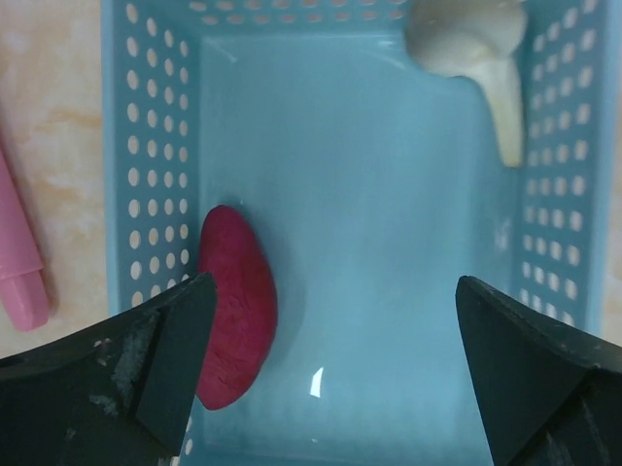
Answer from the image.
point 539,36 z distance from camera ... 8.1 inches
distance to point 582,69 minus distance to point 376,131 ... -3.2 inches
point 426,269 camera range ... 9.9 inches
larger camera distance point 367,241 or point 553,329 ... point 367,241
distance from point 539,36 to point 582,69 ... 2.0 inches
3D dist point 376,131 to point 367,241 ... 2.6 inches
